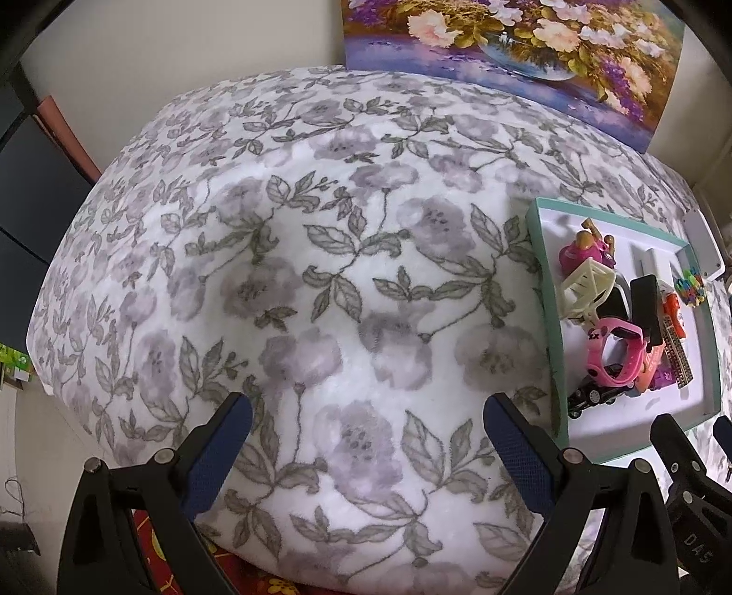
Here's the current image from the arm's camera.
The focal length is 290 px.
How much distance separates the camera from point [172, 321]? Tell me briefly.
About 23.1 centimeters.
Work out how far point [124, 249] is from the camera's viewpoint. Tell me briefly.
Somewhere near 27.9 centimeters.
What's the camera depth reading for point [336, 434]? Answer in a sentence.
That's 18.5 centimeters.
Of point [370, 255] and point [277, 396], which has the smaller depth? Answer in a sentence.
Point [277, 396] is in front.
